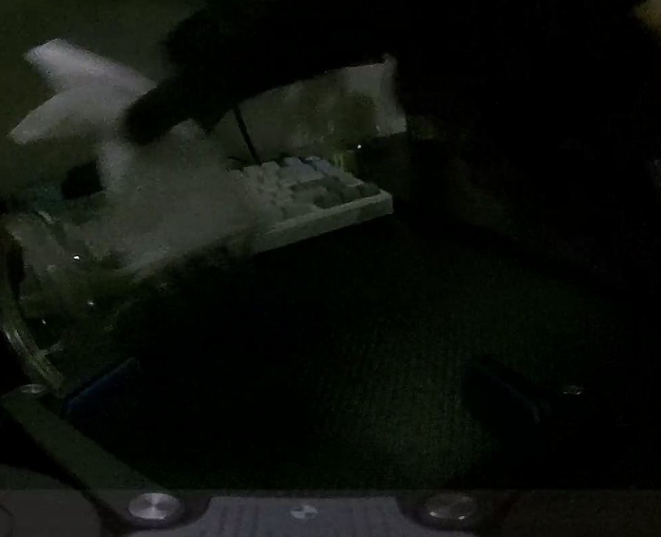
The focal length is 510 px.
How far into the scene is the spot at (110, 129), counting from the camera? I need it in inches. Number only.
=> 7.4
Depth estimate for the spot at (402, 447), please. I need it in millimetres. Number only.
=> 173
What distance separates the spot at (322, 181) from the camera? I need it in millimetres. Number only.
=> 420
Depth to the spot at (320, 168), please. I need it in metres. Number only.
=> 0.446
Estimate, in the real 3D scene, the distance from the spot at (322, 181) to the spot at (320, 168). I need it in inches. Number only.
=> 1.2
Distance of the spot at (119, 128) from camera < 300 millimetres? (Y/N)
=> Y
